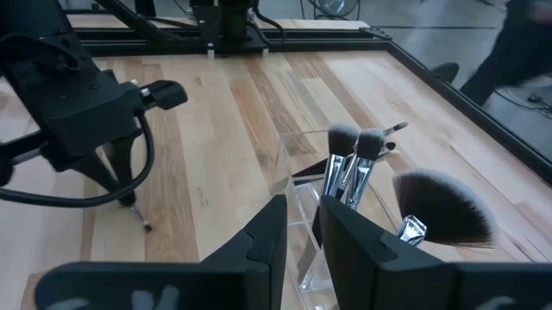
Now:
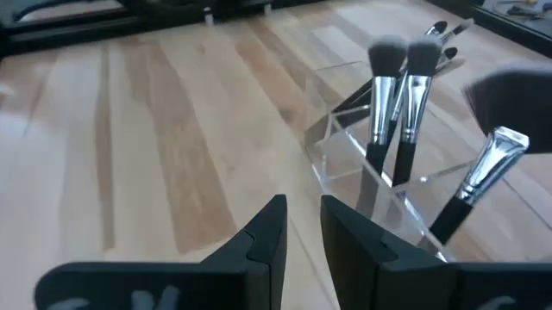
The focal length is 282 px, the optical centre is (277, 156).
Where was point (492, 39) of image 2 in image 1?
[454, 113]
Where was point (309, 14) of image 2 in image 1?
[302, 62]
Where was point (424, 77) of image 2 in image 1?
[369, 160]
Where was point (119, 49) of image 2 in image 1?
[122, 68]
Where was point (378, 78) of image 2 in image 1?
[332, 155]
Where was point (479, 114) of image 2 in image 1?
[401, 200]
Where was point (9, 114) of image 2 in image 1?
[9, 117]
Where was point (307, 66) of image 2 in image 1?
[290, 114]
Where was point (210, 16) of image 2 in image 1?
[212, 51]
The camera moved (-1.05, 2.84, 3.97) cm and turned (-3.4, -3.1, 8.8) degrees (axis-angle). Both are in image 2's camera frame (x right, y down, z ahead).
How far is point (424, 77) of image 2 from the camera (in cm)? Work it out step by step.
In image 1: (369, 160)
Lens distortion: small
With the camera's turn undone = (369, 160) rotated by (3.4, 3.1, -8.8) degrees = (385, 128)
Shift in y = 128 - 77 = 51 px
Pixels from centre = 128 - 156 = -28 px
Depth = (focal length * move down - pixels from centre * move ahead) / shift = (282 * 2.84 - (-28) * 3.97) / 51 = (800.88 - (-111.16)) / 51 = 912.04 / 51 = 17.9 cm
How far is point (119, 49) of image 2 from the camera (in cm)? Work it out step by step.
In image 1: (122, 68)
Lens distortion: small
With the camera's turn undone = (122, 68) rotated by (3.4, 3.1, -8.8) degrees = (126, 76)
Shift in y = 76 - 49 = 27 px
Pixels from centre = 76 - 156 = -80 px
Depth = (focal length * move down - pixels from centre * move ahead) / shift = (282 * 2.84 - (-80) * 3.97) / 27 = (800.88 - (-317.6)) / 27 = 1118.48 / 27 = 41.4 cm
